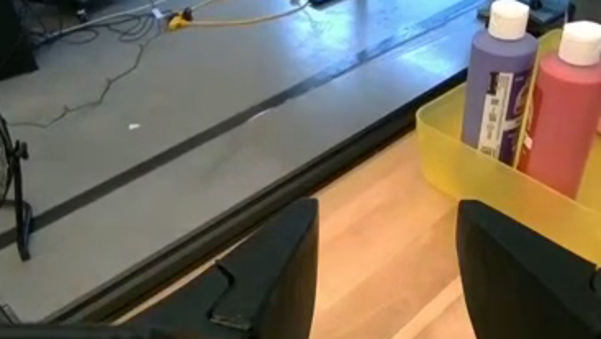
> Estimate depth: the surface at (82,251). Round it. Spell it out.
One hundred sixty-two centimetres
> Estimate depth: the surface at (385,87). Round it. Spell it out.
Two hundred twenty-three centimetres
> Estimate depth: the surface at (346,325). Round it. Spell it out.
Thirty-seven centimetres
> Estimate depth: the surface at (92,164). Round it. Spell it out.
One hundred ninety-five centimetres
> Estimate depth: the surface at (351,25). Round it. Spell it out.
Two hundred seventy-two centimetres
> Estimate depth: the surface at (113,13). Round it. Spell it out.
Three hundred five centimetres
